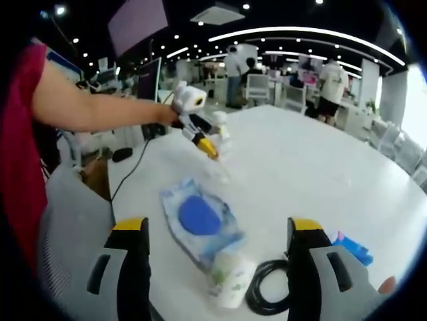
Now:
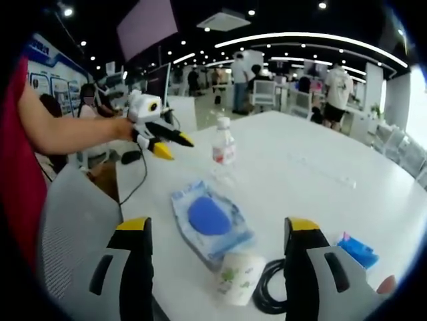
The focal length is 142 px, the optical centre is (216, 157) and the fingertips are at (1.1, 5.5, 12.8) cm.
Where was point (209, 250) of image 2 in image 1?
[200, 251]
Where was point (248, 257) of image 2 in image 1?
[239, 259]
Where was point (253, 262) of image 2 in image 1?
[244, 264]
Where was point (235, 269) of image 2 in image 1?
[226, 271]
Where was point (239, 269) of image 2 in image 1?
[230, 271]
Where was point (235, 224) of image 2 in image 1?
[226, 224]
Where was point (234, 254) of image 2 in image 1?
[225, 255]
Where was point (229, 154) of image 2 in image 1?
[225, 150]
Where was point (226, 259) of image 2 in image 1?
[217, 261]
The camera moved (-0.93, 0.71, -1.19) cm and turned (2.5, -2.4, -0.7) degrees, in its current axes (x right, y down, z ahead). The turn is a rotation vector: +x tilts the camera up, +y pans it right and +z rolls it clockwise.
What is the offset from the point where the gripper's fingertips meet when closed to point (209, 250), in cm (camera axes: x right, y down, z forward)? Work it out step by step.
In image 1: (200, 251)
Lens distortion: large, but it has little effect on this depth
Without the rotation = (200, 251) rotated by (-2.5, 2.4, 0.7) degrees = (204, 260)
Parallax in y = 260 - 250 = 10 px
Pixels from centre = 260 - 157 = 103 px
Depth = (focal length × move down - pixels from centre × move ahead) / parallax = (142 × 0.71 - 103 × (-1.19)) / 10 = (100.82 - (-122.57)) / 10 = 223.39 / 10 = 22.3 cm
Right of the camera ≈ -1.2 cm
Down from the camera ≈ 17.1 cm
Offset = (right, down, depth) - fingertips = (-1.2, 17.1, 22.3) - (1.1, 5.5, 12.8) = (-2.3, 11.6, 9.5) cm
Is that point where the fingertips would close? no
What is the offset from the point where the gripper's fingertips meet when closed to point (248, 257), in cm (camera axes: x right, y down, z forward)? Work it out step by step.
In image 1: (239, 259)
Lens distortion: too large to triangulate
Estimated depth ≈ 15.5 cm
Right of the camera ≈ 4.4 cm
Down from the camera ≈ 13.6 cm
Offset = (right, down, depth) - fingertips = (4.4, 13.6, 15.5) - (1.1, 5.5, 12.8) = (3.3, 8.1, 2.7) cm
Is that point where the fingertips would close? no
